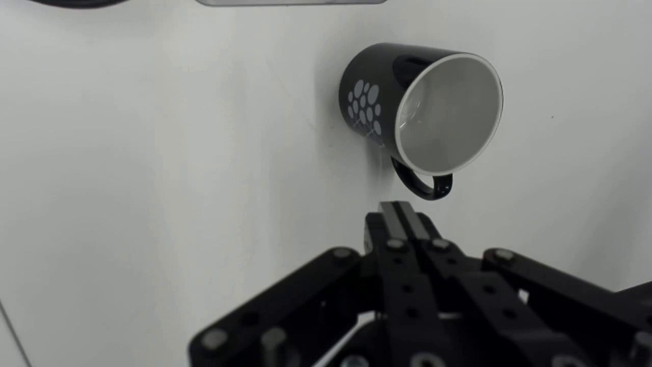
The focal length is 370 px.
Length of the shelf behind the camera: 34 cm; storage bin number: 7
<question>How far into the scene is the surface at column 456, row 131, counting from the camera in mm? Use a full sentence.</question>
<answer>The photo places the surface at column 456, row 131 at a depth of 282 mm.</answer>
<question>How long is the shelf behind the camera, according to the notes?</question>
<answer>34 cm</answer>
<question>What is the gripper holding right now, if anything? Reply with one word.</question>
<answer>Nothing</answer>
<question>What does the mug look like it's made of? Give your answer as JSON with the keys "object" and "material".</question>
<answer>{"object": "mug", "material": "ceramic"}</answer>
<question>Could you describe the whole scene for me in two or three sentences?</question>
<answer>A dark mug with a pale interior and a pattern of light oval spots lies on its side on a white surface. A black robotic gripper reaches in from the bottom of the view, with its fingers close together near the mug's handle. Parts of a dark curved object and a grey object show along the top edge.</answer>
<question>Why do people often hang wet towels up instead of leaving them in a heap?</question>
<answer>Hanging them lets air reach more of the fabric, so they dry faster and are less likely to smell musty.</answer>
<question>How far is the cup @ column 374, row 97 located from the surface at column 409, row 117 in mm? Use a full sentence.</question>
<answer>The real-world distance between the cup @ column 374, row 97 and the surface at column 409, row 117 is approximately 98 mm.</answer>
<question>Find which of the cup @ column 374, row 97 and the surface at column 409, row 117 lies farther from the camera. Use a full sentence.</question>
<answer>Looking at the cup @ column 374, row 97 and the surface at column 409, row 117, the one further back is the surface at column 409, row 117.</answer>
